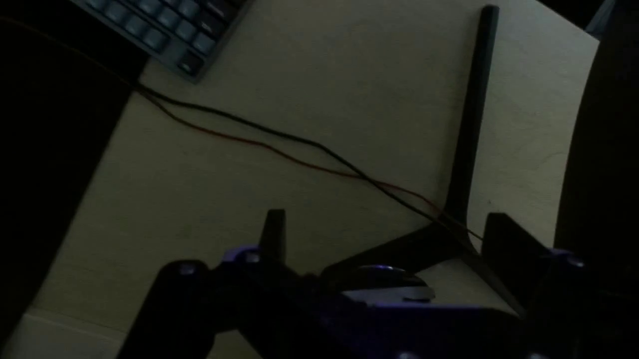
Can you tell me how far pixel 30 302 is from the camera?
42.8 centimetres

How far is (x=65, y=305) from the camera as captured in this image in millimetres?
437

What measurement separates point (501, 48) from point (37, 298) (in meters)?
0.62

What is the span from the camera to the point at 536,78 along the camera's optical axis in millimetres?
452

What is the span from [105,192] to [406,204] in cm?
35.1

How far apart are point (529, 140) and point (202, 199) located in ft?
1.35

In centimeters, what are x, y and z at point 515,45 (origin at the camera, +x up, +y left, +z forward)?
(16.3, -23.3, 43.9)

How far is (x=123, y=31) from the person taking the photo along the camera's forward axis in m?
0.36

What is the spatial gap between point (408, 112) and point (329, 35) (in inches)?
4.99

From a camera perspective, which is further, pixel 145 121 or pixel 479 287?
pixel 479 287

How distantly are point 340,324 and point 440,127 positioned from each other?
40.1 cm

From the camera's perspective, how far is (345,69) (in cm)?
41.4

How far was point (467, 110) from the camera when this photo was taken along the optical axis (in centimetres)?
43.8

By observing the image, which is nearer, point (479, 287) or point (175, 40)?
point (175, 40)

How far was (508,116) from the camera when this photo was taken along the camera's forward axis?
45.7cm

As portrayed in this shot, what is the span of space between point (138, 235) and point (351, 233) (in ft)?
0.83

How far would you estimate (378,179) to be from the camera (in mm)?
446

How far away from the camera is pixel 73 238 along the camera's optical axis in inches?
16.49

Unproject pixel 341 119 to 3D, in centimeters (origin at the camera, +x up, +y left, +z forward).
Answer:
(7.2, -2.3, 42.5)

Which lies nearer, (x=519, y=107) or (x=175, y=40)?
(x=175, y=40)

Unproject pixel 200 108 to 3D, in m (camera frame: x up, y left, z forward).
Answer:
(0.079, 0.131, 0.398)
